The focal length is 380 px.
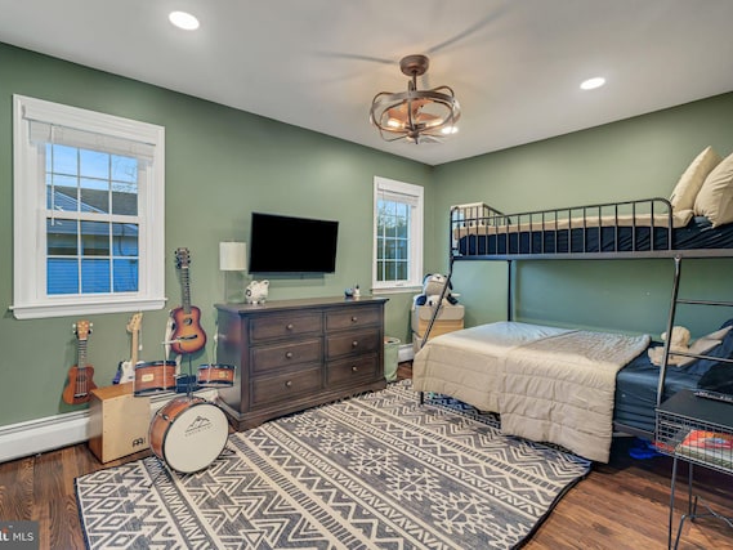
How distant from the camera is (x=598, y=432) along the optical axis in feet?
7.57

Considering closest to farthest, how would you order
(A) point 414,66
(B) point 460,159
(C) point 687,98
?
1. (A) point 414,66
2. (C) point 687,98
3. (B) point 460,159

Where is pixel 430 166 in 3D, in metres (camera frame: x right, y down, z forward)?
(0.88, -1.48, 5.27)

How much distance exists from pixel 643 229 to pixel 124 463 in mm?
3687

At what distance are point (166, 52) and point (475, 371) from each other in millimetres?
3083

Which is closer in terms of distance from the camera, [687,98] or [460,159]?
[687,98]

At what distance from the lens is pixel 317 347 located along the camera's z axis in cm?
333

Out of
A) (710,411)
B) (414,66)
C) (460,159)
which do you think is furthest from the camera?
(460,159)

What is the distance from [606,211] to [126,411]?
4421mm

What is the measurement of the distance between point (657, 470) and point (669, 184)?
2.40 m

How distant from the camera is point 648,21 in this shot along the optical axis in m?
2.17

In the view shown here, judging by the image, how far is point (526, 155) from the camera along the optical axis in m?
4.33

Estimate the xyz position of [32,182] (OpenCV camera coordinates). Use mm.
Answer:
(-2178, -605, 2477)

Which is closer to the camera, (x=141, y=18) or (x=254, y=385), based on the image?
(x=141, y=18)

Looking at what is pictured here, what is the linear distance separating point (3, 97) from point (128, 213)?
948 millimetres

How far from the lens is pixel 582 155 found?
3899 millimetres

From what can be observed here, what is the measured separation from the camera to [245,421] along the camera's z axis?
2866 mm

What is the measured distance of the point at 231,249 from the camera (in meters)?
3.14

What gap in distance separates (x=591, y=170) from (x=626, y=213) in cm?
55

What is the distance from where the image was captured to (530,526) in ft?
6.01

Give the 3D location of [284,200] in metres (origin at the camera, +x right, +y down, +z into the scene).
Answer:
(-0.81, -0.73, 3.75)

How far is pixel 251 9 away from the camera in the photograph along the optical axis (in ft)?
6.83

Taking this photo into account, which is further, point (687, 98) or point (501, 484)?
point (687, 98)
